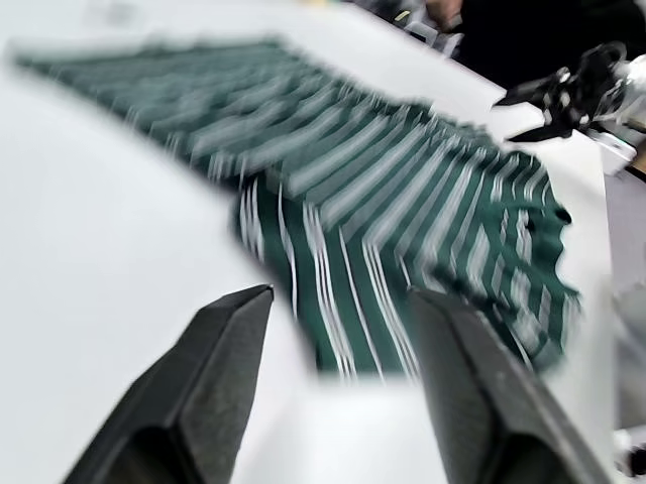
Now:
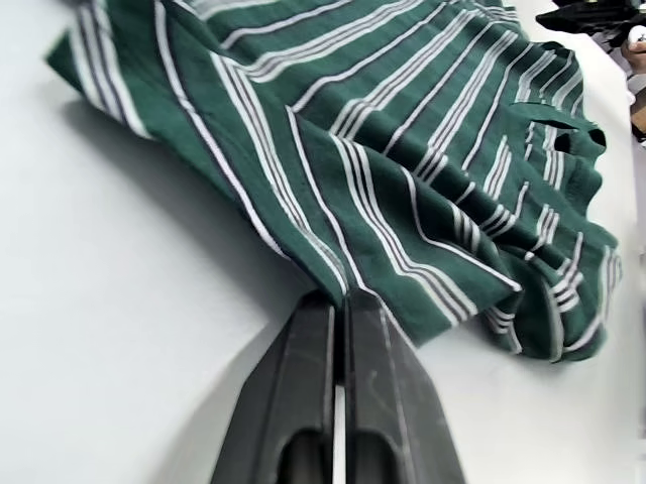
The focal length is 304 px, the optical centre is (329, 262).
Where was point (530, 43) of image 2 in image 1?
[498, 154]
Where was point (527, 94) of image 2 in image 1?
[500, 192]
